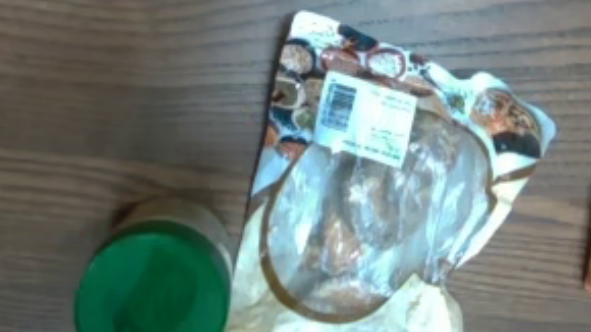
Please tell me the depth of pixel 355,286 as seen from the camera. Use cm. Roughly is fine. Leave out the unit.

36

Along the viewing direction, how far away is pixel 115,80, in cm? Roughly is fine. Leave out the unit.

36

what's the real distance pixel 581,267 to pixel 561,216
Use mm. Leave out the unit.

34

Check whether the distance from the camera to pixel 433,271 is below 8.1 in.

Nope.

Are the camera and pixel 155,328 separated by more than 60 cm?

Nope.

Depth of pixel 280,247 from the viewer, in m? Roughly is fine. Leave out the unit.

0.37

